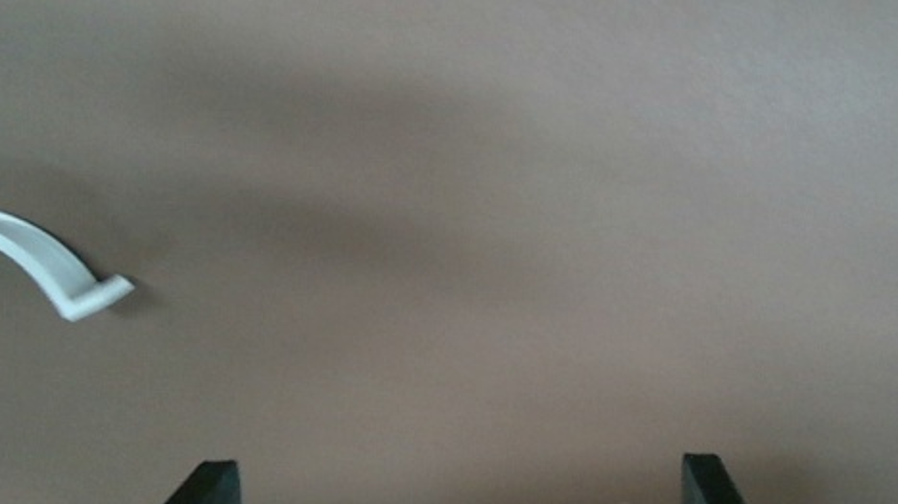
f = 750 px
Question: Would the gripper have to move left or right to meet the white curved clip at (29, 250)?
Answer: My answer: left.

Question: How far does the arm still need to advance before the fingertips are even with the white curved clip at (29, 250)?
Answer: 0.214m more.

